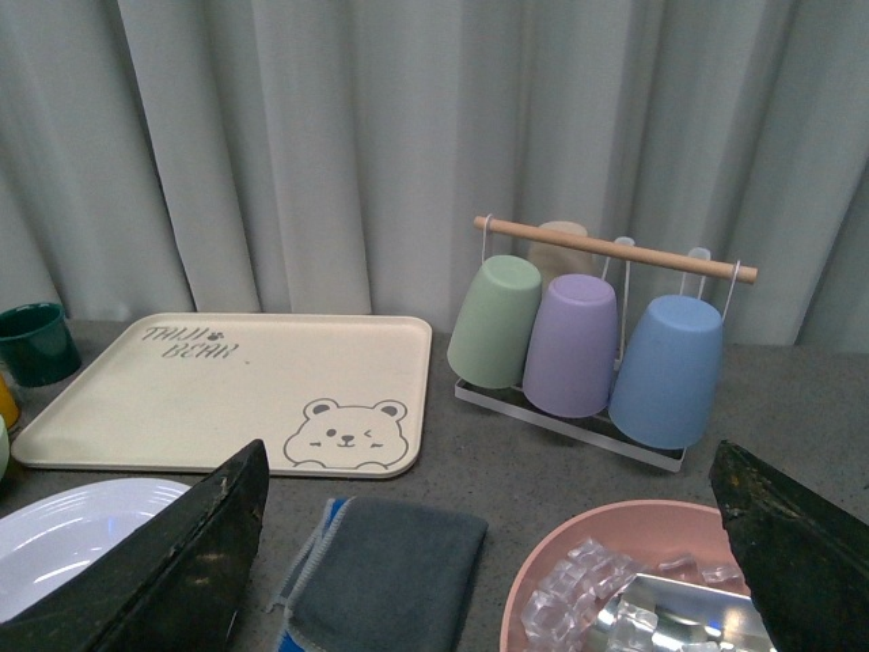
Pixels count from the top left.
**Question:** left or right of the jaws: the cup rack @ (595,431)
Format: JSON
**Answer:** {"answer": "right"}

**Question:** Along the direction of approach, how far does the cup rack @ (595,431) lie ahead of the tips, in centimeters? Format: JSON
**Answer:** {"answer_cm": 31.6}

